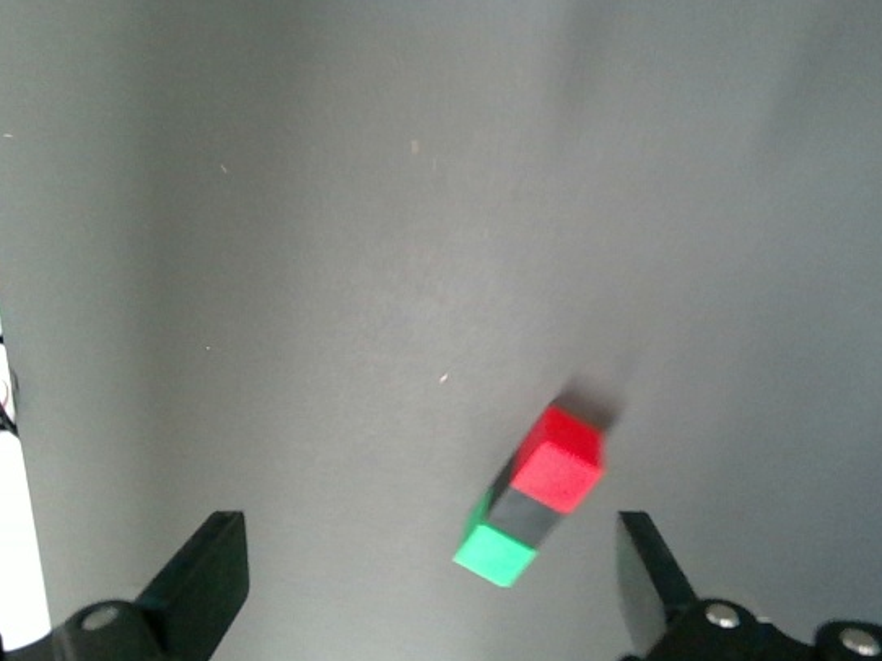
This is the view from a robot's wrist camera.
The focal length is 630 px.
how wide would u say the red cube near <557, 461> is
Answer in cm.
Roughly 5 cm.
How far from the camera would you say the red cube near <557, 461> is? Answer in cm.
Roughly 33 cm.
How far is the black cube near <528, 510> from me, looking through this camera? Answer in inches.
Roughly 14 in.
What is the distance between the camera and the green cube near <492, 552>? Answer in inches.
Roughly 14 in.
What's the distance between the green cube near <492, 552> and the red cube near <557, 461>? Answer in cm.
Roughly 8 cm.
